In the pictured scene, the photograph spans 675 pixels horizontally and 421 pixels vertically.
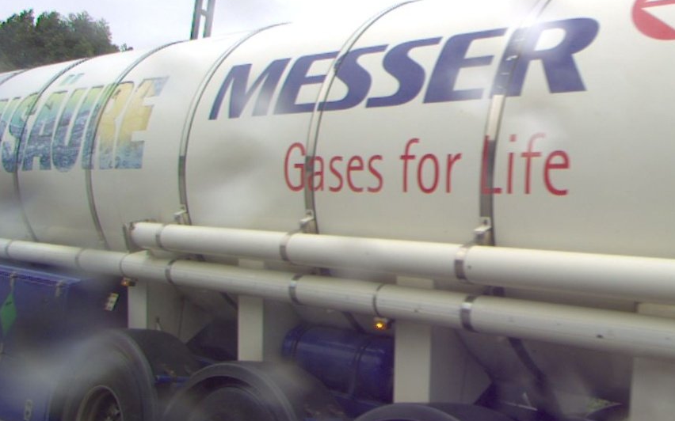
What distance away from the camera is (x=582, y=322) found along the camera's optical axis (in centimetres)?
275

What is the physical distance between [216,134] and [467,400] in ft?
7.14

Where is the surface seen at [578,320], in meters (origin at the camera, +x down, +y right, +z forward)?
(0.39, 0.91, 2.83)

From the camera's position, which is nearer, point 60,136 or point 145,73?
point 145,73

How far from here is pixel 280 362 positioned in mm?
4505

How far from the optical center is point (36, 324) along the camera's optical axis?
5.99 meters

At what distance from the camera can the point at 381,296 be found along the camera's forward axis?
367 centimetres

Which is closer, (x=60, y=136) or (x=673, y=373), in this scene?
(x=673, y=373)

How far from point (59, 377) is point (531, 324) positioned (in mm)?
3868

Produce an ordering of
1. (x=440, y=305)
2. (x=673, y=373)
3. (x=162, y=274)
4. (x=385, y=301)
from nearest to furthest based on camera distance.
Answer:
(x=673, y=373), (x=440, y=305), (x=385, y=301), (x=162, y=274)

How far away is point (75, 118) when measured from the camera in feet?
20.6

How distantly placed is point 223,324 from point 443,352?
10.9 ft

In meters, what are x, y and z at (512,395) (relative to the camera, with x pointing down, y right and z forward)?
(1.13, 1.11, 4.82)

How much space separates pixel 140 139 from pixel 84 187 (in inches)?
29.1

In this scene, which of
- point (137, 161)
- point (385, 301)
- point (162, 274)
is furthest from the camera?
point (137, 161)

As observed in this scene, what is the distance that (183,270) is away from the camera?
193 inches

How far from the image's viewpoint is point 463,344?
11.5 ft

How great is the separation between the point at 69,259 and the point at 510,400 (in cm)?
335

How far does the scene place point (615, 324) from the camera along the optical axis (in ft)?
8.63

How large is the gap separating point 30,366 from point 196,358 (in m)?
1.10

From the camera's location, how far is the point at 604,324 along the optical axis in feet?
9.30

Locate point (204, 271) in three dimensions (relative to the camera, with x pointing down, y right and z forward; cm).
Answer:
(34, -74, 466)

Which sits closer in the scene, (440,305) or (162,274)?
(440,305)
